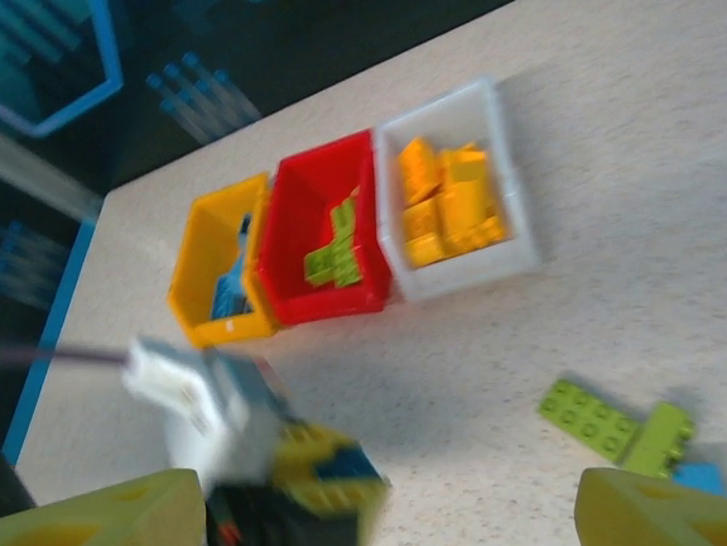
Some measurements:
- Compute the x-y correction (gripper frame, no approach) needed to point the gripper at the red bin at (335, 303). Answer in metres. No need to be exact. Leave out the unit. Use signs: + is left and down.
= 0.05, 0.13
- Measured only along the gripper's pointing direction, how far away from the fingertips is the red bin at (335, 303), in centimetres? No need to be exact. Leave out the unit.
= 36
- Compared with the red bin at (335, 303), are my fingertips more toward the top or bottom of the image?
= bottom
